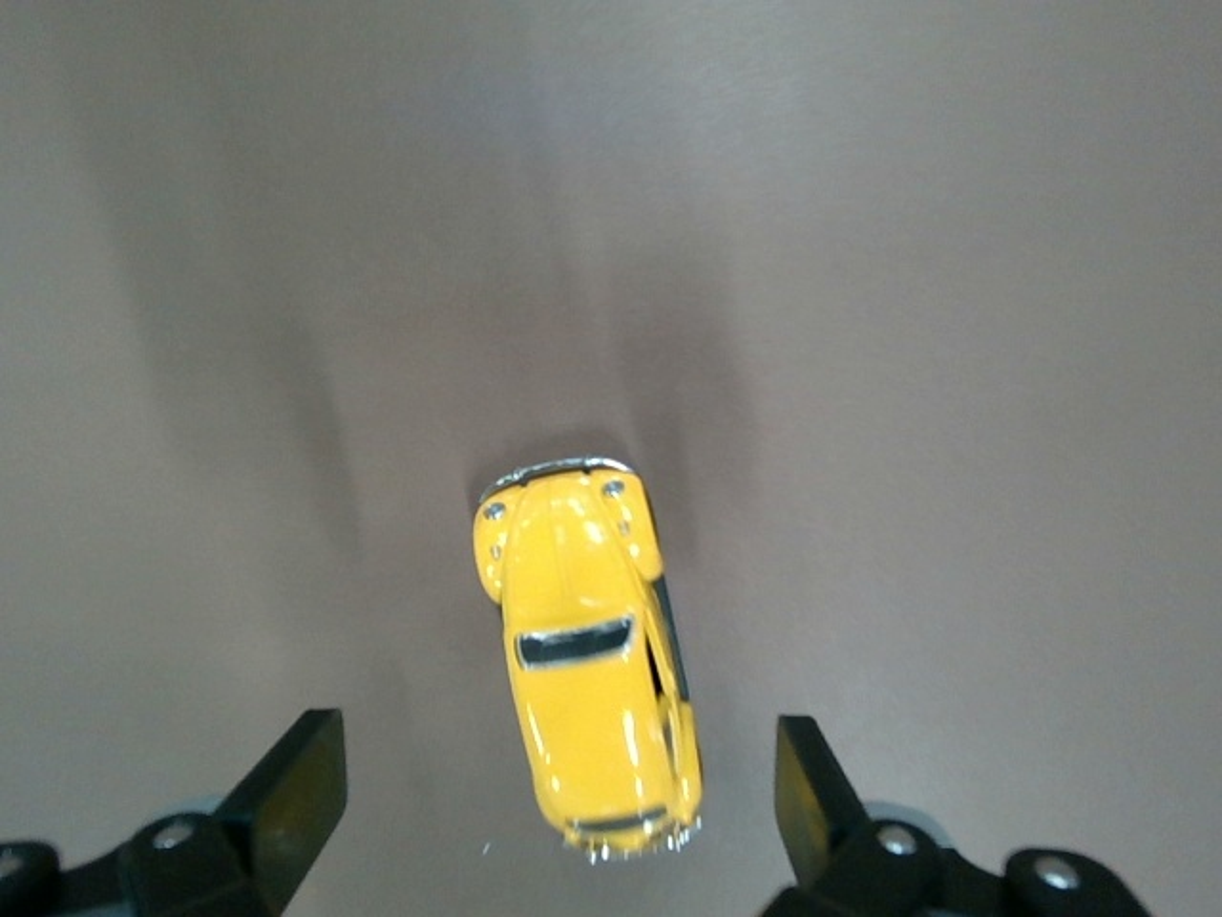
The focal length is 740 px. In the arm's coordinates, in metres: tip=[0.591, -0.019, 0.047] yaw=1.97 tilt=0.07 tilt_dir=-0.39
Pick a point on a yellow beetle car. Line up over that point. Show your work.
Yellow beetle car: at (587, 661)
Where the gripper would land: (571, 706)
Error right in the picture ≈ 0.004 m
Error up in the picture ≈ 0.011 m
Picture right, in the arm's axes = (cos(yaw), sin(yaw)) = (cos(1.97), sin(1.97)) = (-0.389, 0.921)
Picture up, in the arm's axes = (-sin(yaw), cos(yaw)) = (-0.921, -0.389)
Move = error right · picture right + error up · picture up = 0.004 · (-0.389, 0.921) + 0.011 · (-0.921, -0.389) = (-0.012, -0.001) m
Target = tip + move = (0.591, -0.019) + (-0.012, -0.001) = (0.579, -0.020) m
Length of the move = √((-0.012)² + (-0.001)²) = 0.012 m
Lined up already (within 0.02 m)? 0.012 < 0.02, so yes
